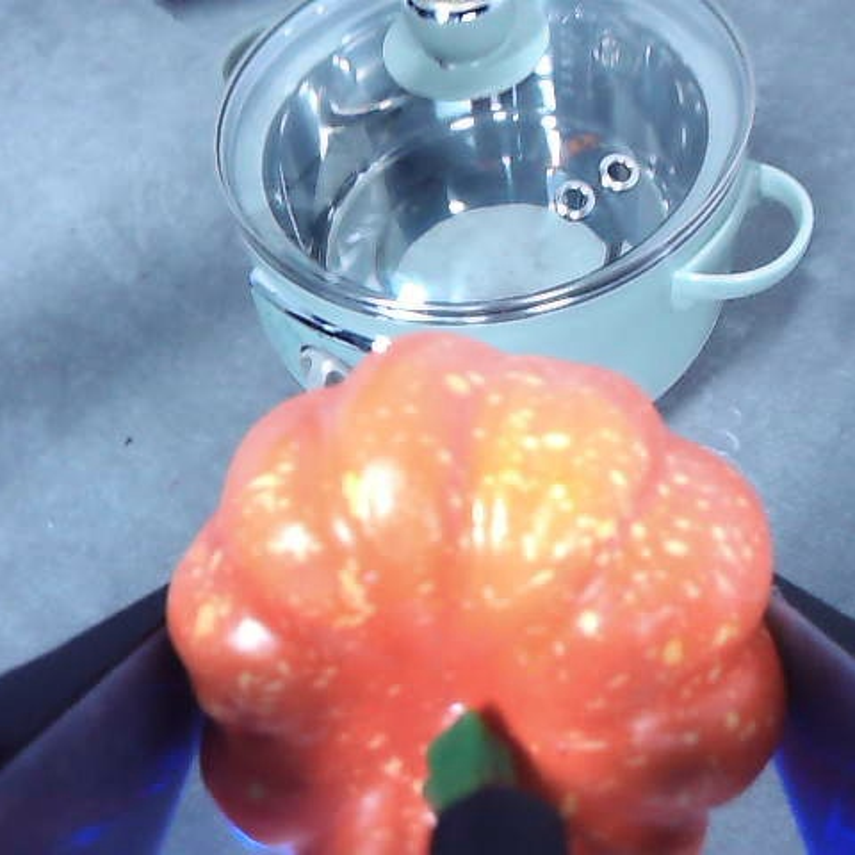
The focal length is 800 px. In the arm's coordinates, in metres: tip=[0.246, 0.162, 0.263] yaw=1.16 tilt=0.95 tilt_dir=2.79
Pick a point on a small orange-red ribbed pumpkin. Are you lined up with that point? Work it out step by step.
Small orange-red ribbed pumpkin: at (478, 604)
Spot straight below the gripper: (483, 580)
Gap right in the image ≈ 0.003 m
Gap up in the image ≈ -0.023 m
Image right, in the arm's axes = (cos(yaw), sin(yaw)) = (cos(1.16), sin(1.16)) = (0.399, 0.917)
Image up, in the arm's axes = (-sin(yaw), cos(yaw)) = (-0.917, 0.399)
Move = gap right · image right + gap up · image up = 0.003 · (0.399, 0.917) + (-0.023) · (-0.917, 0.399) = (0.022, -0.006) m
New position = tip + move = (0.246, 0.162) + (0.022, -0.006) = (0.268, 0.156) m
Length of the move = √(0.022² + (-0.006)²) = 0.023 m
Lined up (within 0.02 m)? 0.023 ≥ 0.02, so no
